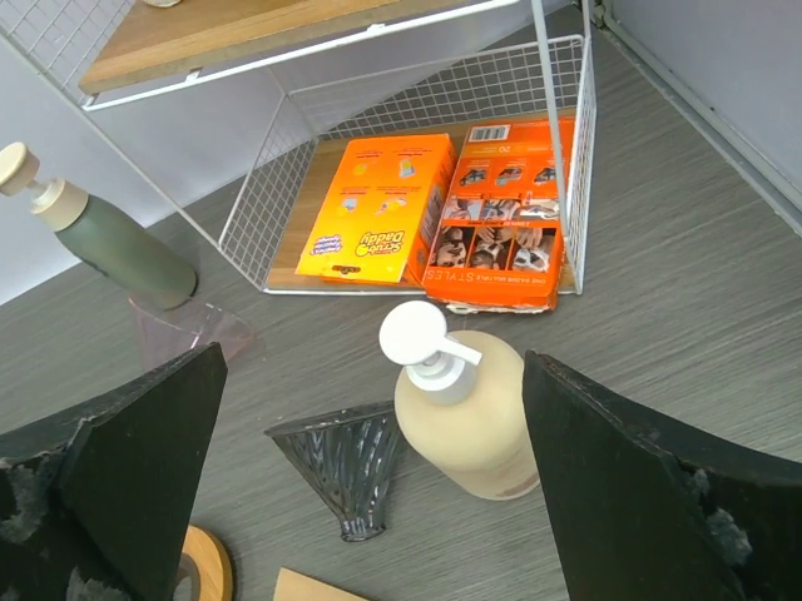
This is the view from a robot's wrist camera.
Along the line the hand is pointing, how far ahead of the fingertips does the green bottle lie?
28 centimeters

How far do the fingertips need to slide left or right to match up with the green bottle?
left: 25 centimeters

